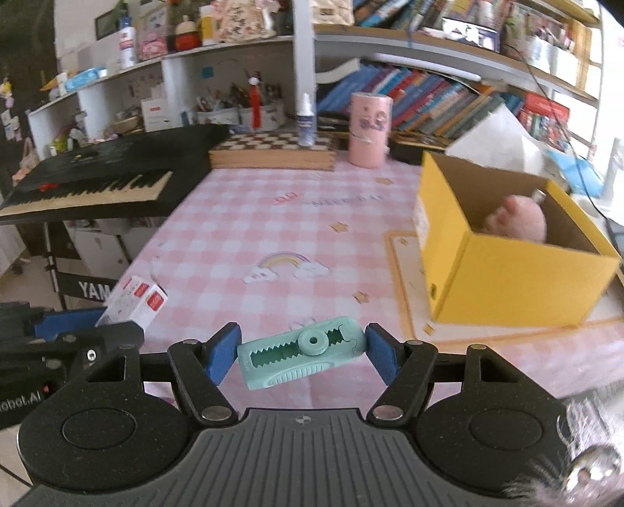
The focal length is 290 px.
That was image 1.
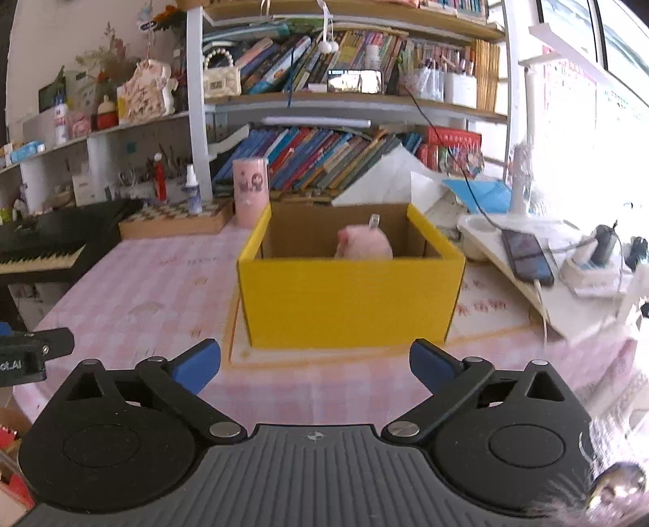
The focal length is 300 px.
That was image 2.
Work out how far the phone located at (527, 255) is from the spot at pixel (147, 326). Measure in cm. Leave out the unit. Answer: 59.5
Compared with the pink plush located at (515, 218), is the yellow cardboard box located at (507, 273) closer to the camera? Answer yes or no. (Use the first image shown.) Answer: Yes
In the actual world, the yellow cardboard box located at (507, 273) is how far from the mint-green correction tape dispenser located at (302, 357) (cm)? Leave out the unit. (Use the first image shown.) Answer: 22.0
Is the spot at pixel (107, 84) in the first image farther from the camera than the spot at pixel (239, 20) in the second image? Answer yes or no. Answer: Yes
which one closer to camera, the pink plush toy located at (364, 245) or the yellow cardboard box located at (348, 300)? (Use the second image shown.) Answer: yellow cardboard box
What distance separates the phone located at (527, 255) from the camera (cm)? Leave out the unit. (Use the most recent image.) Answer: 41.1
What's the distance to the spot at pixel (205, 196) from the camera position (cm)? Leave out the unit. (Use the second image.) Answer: 77.8
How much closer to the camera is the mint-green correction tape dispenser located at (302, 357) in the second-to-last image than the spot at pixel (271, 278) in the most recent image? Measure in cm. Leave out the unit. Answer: 17.7
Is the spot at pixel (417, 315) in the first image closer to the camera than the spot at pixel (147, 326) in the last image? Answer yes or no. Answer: Yes
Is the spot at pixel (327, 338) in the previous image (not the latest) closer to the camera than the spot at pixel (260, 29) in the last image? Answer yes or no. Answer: Yes
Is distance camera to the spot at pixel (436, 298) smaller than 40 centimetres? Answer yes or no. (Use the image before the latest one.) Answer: Yes
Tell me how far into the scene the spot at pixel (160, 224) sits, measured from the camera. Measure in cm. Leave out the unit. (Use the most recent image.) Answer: 65.6
